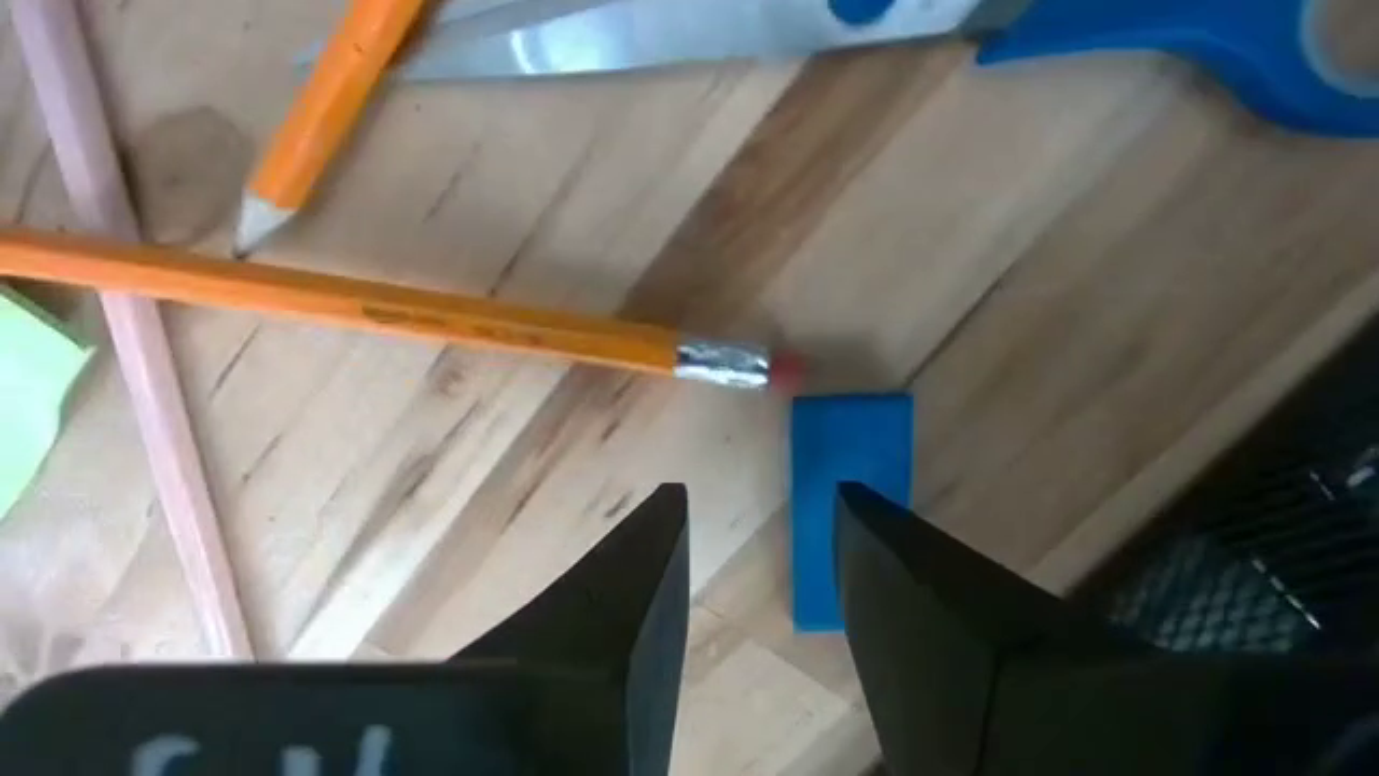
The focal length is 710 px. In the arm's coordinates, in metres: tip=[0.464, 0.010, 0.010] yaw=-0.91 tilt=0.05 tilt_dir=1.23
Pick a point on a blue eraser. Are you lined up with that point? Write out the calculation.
Blue eraser: at (830, 453)
Spot straight below the gripper: (762, 480)
Offset right in the image ≈ 0.011 m
Offset up in the image ≈ 0.006 m
Image right, in the arm's axes = (cos(yaw), sin(yaw)) = (cos(-0.91), sin(-0.91)) = (0.614, -0.790)
Image up, in the arm's axes = (-sin(yaw), cos(yaw)) = (0.790, 0.614)
Move = offset right * image right + offset up * image up = 0.011 * (0.614, -0.790) + 0.006 * (0.790, 0.614) = (0.011, -0.005) m
Goal = tip + move = (0.464, 0.010) + (0.011, -0.005) = (0.475, 0.005) m
Distance to move = sqrt(0.011^2 + (-0.005)^2) = 0.012 m
Lined up (within 0.02 m)? 0.012 < 0.02, so yes
